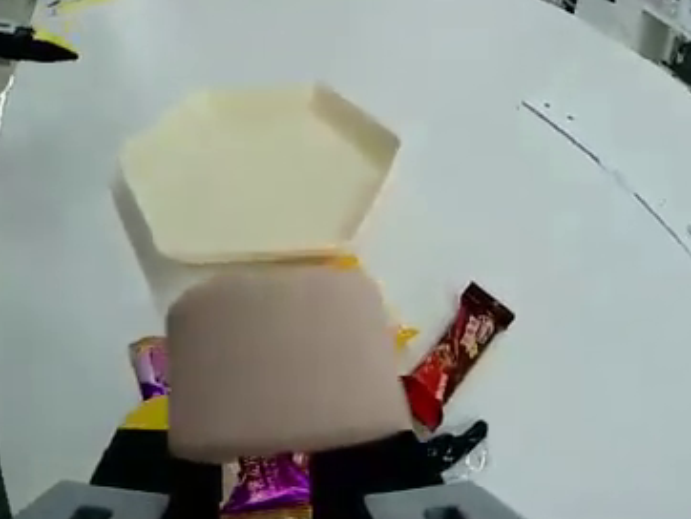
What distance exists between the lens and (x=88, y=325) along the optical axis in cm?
22.1

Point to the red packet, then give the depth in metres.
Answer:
(457,346), 0.228 metres

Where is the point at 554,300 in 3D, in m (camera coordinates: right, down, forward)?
(0.153, 0.033, 0.265)

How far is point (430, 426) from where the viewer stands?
20.0 cm

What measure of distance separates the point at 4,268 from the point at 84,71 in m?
0.349

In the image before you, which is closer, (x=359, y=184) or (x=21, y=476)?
(x=21, y=476)

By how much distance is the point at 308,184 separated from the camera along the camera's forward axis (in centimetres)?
30.6

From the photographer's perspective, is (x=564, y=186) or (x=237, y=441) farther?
(x=564, y=186)

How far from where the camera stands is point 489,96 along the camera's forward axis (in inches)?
16.95

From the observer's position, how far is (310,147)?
0.335 meters

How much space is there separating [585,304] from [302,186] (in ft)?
0.778

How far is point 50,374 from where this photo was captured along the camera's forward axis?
0.641 feet

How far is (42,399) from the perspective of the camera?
0.606 feet

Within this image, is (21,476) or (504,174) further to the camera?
(504,174)

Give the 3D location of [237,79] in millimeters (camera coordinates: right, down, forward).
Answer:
(-119, -206, 415)

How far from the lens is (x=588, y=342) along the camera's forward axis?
0.245m

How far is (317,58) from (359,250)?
0.304 m

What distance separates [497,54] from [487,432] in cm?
52.7
